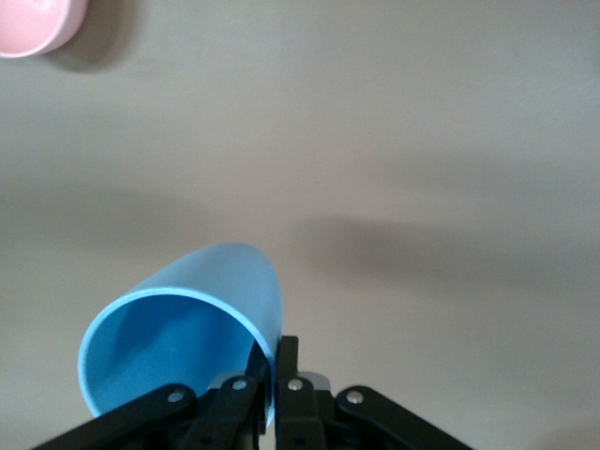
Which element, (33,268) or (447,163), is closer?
(447,163)

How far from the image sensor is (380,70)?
0.337 metres

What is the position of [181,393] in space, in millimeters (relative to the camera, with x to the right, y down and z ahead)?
(-37, 52, 111)

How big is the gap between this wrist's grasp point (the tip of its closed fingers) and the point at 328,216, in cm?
24.2

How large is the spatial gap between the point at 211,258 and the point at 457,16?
303 millimetres

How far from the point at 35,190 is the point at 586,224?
0.603 meters

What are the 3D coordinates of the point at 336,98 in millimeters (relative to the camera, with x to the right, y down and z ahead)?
(32, -123, 349)

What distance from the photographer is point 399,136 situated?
356mm

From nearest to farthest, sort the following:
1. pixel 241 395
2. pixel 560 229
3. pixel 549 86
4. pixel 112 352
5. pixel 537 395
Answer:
pixel 241 395
pixel 112 352
pixel 549 86
pixel 560 229
pixel 537 395

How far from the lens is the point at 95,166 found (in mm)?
398

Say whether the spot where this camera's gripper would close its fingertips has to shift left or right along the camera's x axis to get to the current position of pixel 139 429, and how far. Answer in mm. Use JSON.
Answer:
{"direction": "left", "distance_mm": 33}

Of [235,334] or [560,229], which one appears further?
[560,229]

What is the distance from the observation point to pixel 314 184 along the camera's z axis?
14.99 inches

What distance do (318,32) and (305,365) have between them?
1.251ft

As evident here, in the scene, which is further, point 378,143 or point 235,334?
point 378,143

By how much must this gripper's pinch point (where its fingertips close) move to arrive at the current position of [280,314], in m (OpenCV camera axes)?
(0.000, -0.015, 0.019)

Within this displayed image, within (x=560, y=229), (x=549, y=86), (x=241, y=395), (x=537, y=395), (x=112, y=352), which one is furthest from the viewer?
(x=537, y=395)

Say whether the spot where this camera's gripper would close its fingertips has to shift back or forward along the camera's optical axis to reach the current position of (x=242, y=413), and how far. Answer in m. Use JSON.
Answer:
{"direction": "back", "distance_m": 0.062}

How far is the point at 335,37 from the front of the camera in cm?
33.1

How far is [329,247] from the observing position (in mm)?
405

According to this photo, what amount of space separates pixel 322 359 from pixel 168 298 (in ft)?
1.005

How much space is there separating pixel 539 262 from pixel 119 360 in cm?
40.7

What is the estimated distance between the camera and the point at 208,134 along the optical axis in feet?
1.225

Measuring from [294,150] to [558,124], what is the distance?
25.2 cm

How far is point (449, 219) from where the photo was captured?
14.98 inches

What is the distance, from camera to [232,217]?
40.3 centimetres

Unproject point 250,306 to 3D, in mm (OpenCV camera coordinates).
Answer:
(-20, 31, 143)
